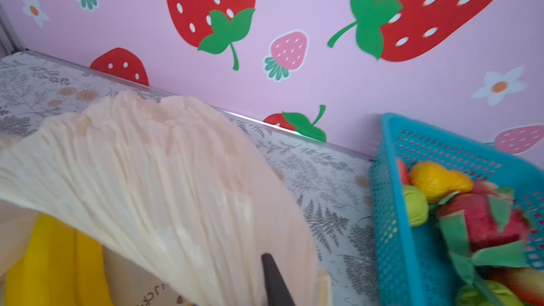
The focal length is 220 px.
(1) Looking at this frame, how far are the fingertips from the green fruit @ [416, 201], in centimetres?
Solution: 34.1cm
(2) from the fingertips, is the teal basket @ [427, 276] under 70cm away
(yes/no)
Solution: yes
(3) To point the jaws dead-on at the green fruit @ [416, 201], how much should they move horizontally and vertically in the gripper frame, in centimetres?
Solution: 25.5cm right / 12.9cm down
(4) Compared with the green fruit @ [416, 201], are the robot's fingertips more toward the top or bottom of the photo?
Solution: bottom
